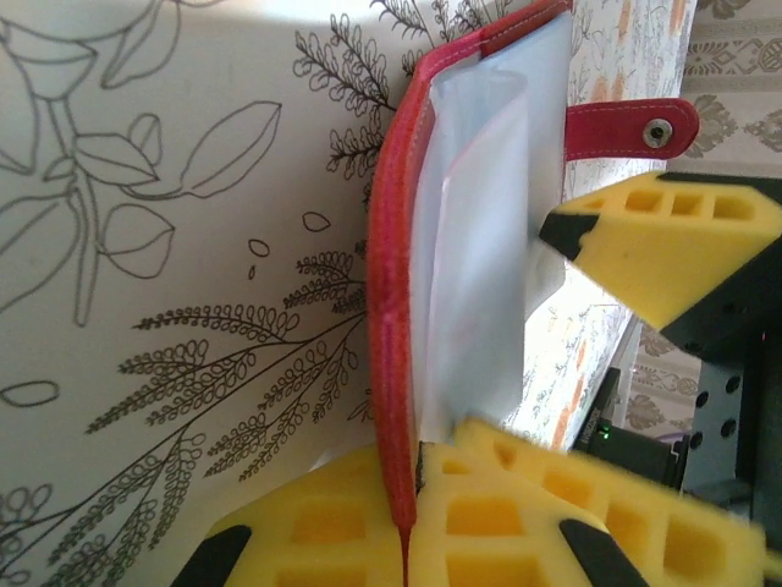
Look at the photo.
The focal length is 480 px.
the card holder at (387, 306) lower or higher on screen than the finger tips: higher
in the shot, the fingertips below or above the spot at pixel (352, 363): below
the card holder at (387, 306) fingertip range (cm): 4
